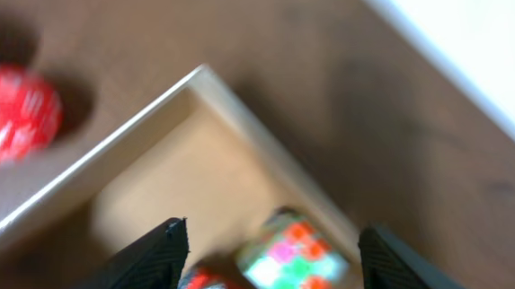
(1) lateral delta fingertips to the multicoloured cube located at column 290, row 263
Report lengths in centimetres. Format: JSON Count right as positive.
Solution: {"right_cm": 1.4}
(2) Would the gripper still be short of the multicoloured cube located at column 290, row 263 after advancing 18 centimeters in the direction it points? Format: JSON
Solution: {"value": false}
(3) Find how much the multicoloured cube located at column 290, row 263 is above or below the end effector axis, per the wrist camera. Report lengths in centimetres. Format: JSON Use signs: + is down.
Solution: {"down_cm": 10.5}
